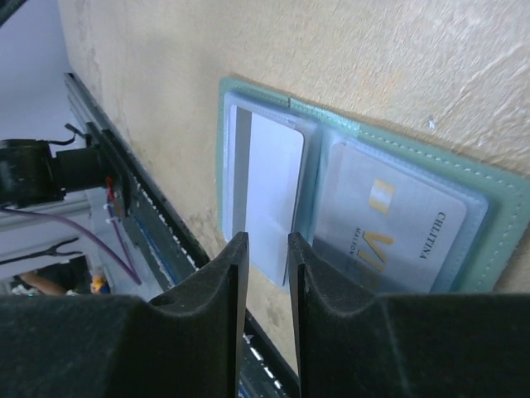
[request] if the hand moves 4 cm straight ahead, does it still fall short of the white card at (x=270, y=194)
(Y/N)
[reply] N.
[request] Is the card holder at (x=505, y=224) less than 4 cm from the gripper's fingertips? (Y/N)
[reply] N.
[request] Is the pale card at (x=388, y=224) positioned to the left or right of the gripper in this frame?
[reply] Right.
